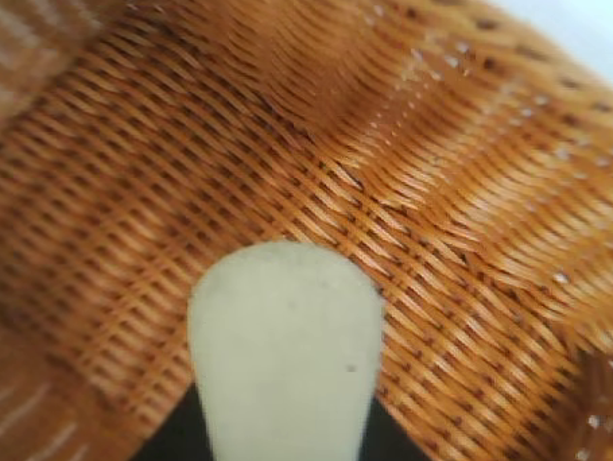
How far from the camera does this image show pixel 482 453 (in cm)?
22.3

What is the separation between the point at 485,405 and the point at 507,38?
0.383ft

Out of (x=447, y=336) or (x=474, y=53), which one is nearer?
(x=474, y=53)

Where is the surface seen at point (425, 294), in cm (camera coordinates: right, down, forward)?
(3.9, 2.1, 22.9)

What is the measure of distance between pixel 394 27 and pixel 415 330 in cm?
9.8

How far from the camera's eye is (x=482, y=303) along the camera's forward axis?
0.757 feet

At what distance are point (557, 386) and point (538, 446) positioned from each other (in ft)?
0.066

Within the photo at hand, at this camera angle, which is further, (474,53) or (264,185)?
(264,185)

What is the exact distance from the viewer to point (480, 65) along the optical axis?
0.580ft

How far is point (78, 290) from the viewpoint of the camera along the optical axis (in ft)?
0.732

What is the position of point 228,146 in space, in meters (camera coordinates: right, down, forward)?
(-0.027, -0.029, 0.234)

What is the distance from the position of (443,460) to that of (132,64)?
0.188 metres

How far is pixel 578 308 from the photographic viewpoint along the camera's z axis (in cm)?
22.2

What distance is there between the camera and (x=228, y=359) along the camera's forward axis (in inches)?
3.35

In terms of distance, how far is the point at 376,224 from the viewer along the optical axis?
0.233m

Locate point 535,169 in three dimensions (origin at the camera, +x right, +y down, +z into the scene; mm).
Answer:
(62, -17, 191)

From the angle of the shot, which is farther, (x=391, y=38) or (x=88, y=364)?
(x=88, y=364)

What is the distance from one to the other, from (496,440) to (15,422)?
0.483 feet

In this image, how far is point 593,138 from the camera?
0.176 metres

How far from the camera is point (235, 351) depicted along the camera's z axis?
0.279ft

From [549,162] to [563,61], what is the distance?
0.028 m
